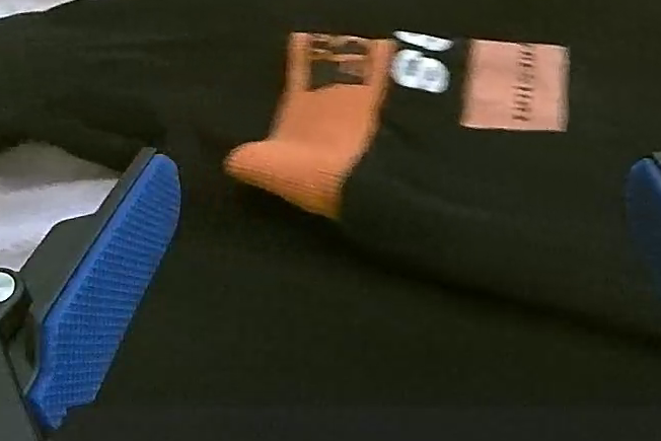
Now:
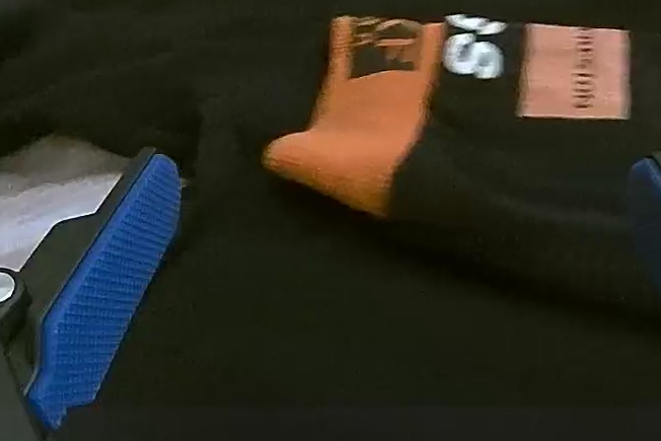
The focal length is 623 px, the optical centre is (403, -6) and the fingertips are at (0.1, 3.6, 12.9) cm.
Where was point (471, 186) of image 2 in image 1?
[419, 193]
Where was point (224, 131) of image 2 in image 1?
[189, 139]
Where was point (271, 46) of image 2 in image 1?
[233, 59]
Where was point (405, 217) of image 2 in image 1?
[357, 222]
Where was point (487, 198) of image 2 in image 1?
[428, 204]
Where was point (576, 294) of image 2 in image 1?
[511, 294]
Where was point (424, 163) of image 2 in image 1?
[373, 172]
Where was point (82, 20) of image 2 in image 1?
[59, 32]
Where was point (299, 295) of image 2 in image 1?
[259, 292]
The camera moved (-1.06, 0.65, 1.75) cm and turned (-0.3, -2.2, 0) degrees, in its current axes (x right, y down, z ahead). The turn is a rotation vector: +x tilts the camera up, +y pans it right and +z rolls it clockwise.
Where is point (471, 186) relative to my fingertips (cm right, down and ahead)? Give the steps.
In image 1: (419, 193)
Lens distortion: too large to triangulate
Depth ~ 19.6 cm
Right of the camera ~ 2.2 cm
Down from the camera ~ 6.3 cm
Offset = (right, down, depth) - fingertips = (2.2, 6.3, 19.6) - (0.1, 3.6, 12.9) = (2.1, 2.7, 6.7) cm
Between the fingers? no
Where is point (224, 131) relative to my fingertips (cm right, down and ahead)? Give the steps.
In image 1: (189, 139)
Lens distortion: too large to triangulate
Depth ~ 23.1 cm
Right of the camera ~ -7.0 cm
Down from the camera ~ 5.3 cm
Offset = (right, down, depth) - fingertips = (-7.0, 5.3, 23.1) - (0.1, 3.6, 12.9) = (-7.1, 1.7, 10.2) cm
Between the fingers? no
